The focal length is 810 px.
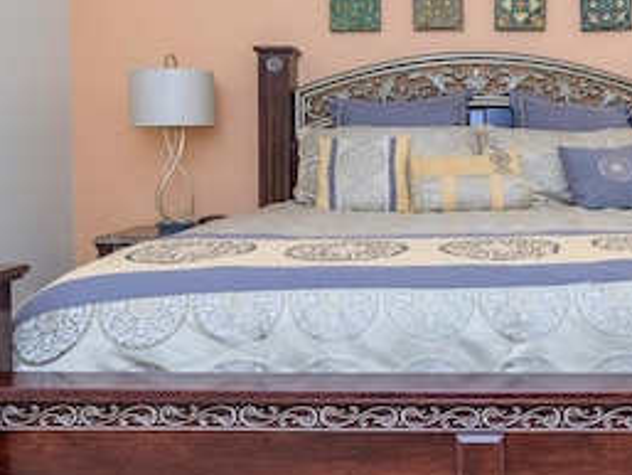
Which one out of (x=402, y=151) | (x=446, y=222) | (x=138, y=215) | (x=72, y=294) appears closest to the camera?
(x=72, y=294)

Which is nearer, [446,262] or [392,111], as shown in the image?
[446,262]

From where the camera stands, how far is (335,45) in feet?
13.6

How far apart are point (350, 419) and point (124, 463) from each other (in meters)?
0.43

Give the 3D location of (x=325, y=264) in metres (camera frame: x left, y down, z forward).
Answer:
(-0.03, 0.06, 1.79)

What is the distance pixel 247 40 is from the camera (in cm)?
423

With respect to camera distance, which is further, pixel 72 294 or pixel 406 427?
pixel 72 294

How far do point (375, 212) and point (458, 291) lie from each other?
1465 mm

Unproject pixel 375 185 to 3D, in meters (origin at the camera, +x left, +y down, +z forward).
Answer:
(-0.24, -0.21, 3.17)

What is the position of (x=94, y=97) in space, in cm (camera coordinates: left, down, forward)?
(113, -75, 444)

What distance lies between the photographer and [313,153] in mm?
3555

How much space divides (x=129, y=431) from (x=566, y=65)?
2.99 metres

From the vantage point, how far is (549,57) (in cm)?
390

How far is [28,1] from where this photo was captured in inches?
159

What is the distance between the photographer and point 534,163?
10.4ft

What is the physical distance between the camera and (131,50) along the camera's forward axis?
14.3 feet

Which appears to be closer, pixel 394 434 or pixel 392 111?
pixel 394 434

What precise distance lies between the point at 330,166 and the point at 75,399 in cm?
184

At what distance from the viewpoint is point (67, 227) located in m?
4.47

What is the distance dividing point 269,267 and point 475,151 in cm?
175

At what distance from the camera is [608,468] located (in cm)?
144

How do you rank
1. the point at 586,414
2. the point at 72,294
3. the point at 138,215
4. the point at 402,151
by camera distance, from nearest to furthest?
the point at 586,414 → the point at 72,294 → the point at 402,151 → the point at 138,215

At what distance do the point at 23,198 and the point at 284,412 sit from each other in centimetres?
285
